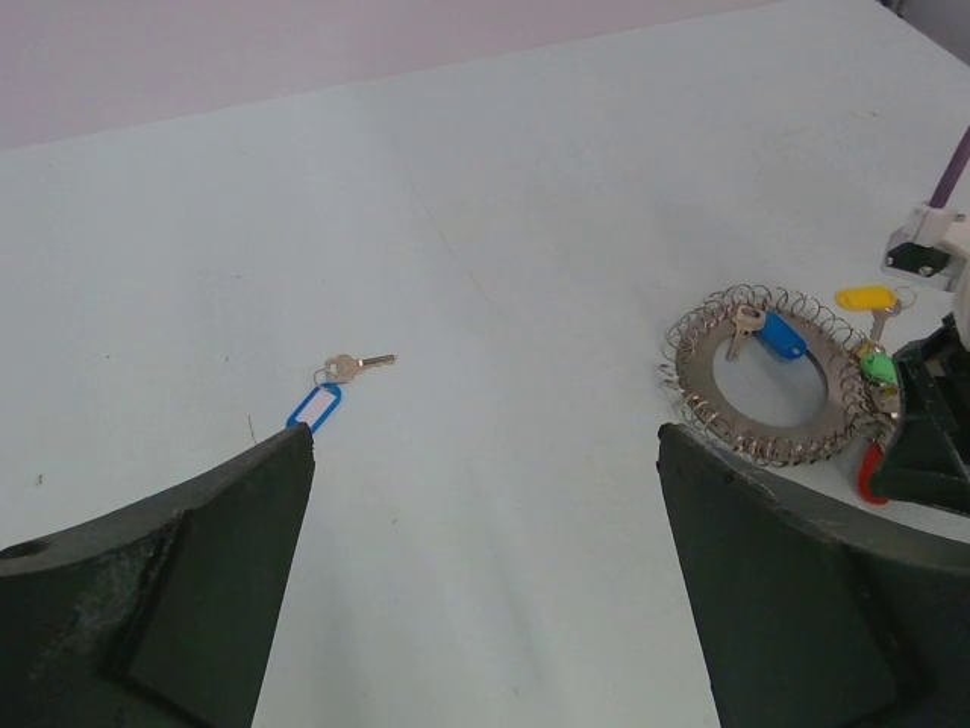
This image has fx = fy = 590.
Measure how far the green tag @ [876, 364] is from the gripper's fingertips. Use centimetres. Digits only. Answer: 42
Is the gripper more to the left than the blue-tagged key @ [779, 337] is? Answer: yes
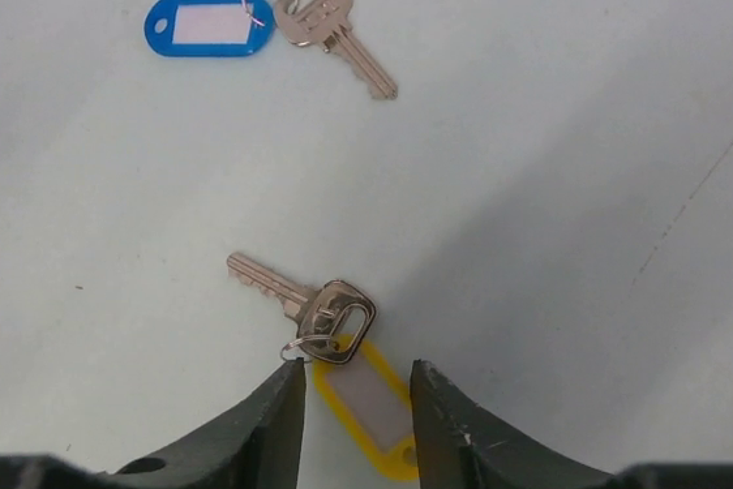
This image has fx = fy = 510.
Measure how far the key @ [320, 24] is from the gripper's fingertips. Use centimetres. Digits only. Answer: 12
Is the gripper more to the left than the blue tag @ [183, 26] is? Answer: no
